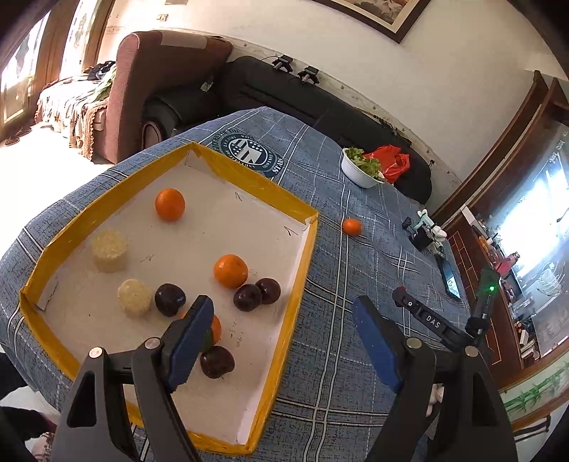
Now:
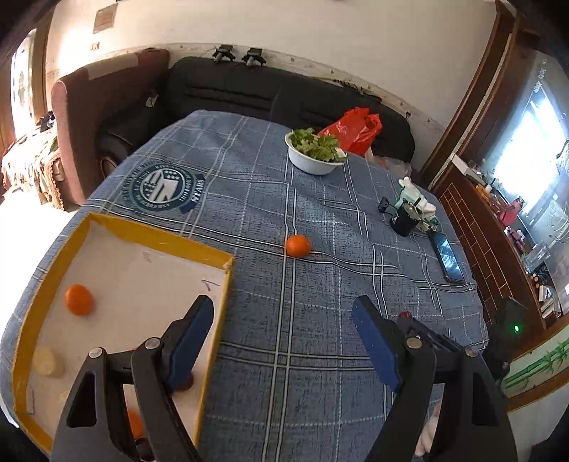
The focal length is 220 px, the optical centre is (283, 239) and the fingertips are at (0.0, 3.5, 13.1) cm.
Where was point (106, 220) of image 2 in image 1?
[207, 153]
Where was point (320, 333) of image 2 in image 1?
[365, 291]
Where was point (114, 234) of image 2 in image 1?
[211, 167]
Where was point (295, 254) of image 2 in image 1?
[350, 231]
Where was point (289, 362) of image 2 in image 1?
[344, 305]
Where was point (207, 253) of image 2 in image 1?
[297, 205]
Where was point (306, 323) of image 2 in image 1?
[355, 281]
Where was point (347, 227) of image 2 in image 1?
[384, 227]
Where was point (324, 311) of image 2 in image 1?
[367, 277]
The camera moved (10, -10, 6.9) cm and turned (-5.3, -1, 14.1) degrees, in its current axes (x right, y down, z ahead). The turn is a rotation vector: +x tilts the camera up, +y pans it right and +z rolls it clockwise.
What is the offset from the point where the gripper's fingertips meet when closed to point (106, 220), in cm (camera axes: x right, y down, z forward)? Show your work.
Match in image 1: (207, 153)
Lens distortion: too large to triangulate
Depth ≈ 22.3 cm
Right of the camera ≈ -24.0 cm
Down from the camera ≈ -2.5 cm
Offset = (right, down, depth) - fingertips = (-24.0, -2.5, 22.3) - (0.0, 3.5, 13.1) = (-24.0, -6.0, 9.2) cm
Between the fingers? no
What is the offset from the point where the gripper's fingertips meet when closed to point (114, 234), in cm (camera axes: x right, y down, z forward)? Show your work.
Match in image 1: (211, 167)
Lens distortion: too large to triangulate
Depth ≈ 23.6 cm
Right of the camera ≈ -23.3 cm
Down from the camera ≈ -0.8 cm
Offset = (right, down, depth) - fingertips = (-23.3, -0.8, 23.6) - (0.0, 3.5, 13.1) = (-23.3, -4.3, 10.5) cm
Between the fingers? no
